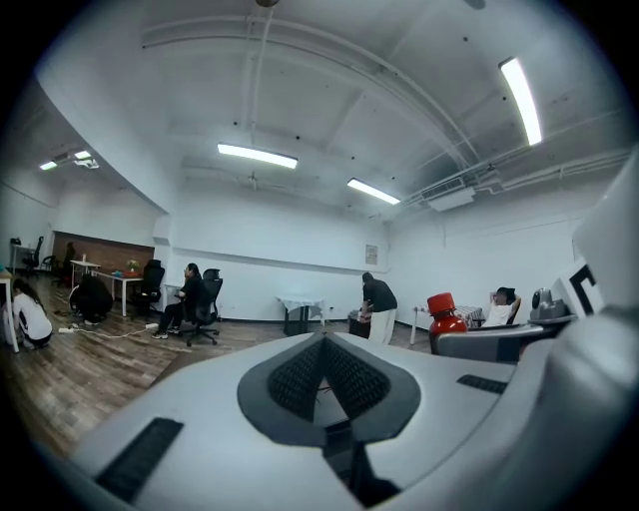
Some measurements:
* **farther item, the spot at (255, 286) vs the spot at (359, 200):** The spot at (359, 200)
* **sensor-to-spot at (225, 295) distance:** 10.0ft
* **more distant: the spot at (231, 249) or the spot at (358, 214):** The spot at (358, 214)
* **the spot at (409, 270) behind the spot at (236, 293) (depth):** 2.8ft
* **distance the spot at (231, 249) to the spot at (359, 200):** 11.8ft
